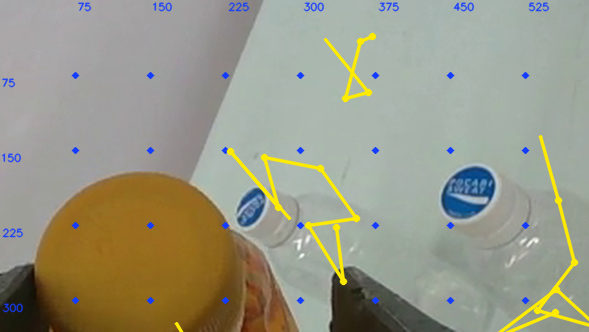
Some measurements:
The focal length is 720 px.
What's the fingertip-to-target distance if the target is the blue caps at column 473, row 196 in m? 0.188 meters
